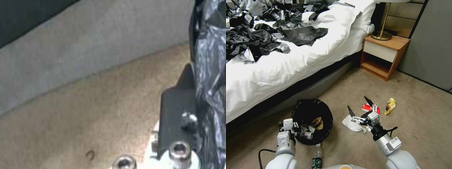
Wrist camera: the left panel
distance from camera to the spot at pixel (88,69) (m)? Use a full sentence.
Looking through the camera, the spot at pixel (88,69) is about 0.543m away.
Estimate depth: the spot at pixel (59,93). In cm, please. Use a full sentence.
The range from the camera to the spot at pixel (59,93) is 57.3cm.
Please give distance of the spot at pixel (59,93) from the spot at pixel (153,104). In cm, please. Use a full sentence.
The straight-line distance between the spot at pixel (59,93) and the spot at pixel (153,104) is 20.1cm.
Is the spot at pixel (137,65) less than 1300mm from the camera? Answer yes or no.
Yes.
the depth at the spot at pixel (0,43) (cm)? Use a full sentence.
The spot at pixel (0,43) sits 38.6cm from the camera.
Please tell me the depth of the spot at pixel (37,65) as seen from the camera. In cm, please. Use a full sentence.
From the lens, the spot at pixel (37,65) is about 51.8cm away.
